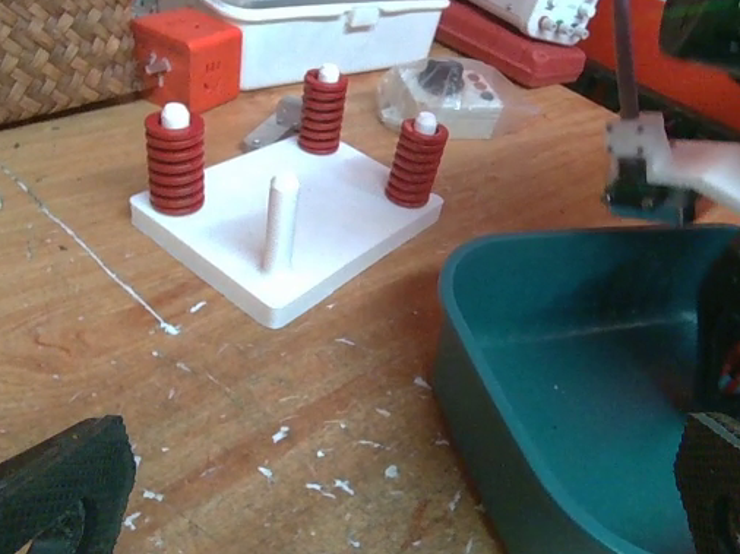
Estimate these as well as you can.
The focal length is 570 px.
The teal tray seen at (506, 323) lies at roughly 30.2 centimetres from the camera.
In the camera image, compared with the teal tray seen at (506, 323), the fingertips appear lower.
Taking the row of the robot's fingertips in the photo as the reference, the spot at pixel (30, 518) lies below it.
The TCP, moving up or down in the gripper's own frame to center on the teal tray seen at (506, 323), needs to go 9.8 centimetres down.
